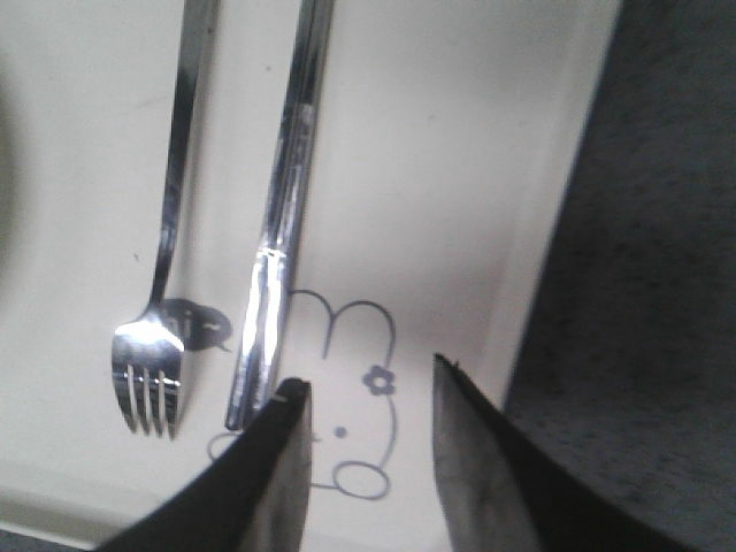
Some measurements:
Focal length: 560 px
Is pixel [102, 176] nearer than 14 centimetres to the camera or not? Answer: no
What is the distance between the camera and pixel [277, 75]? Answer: The depth is 18.8 centimetres.
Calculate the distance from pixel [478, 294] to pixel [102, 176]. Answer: My estimate is 13.6 centimetres.
